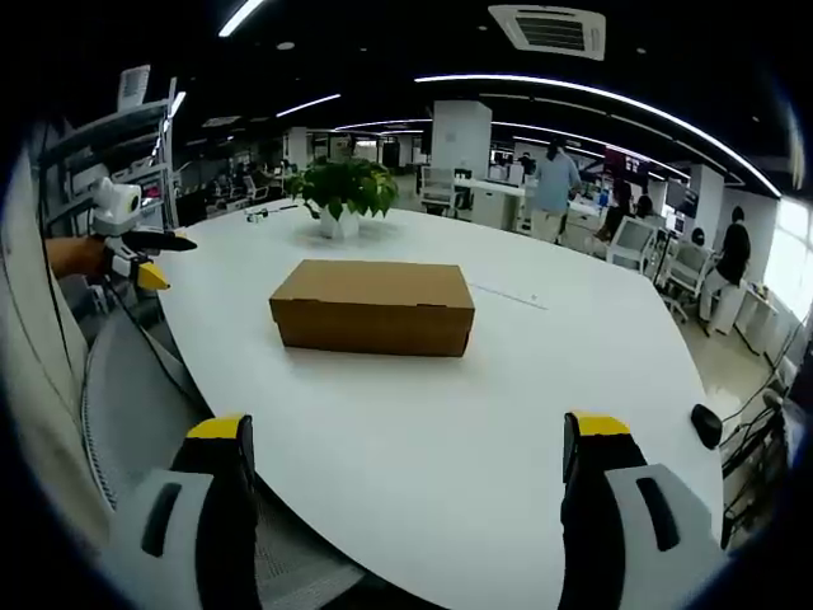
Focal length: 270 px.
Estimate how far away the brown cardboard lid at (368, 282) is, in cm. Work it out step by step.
Real size ≈ 29.6 cm
Opposite edges: (285, 279), (467, 286)
Apparent size = √((467 − 285)² + (286 − 279)²) = 182 px
Distance from the camera = focal length × real size ÷ apparent size = 270 × 29.6 ÷ 182 = 43.9 cm
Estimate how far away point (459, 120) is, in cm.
477.5
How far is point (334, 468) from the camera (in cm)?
24.0
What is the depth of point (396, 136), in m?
5.437
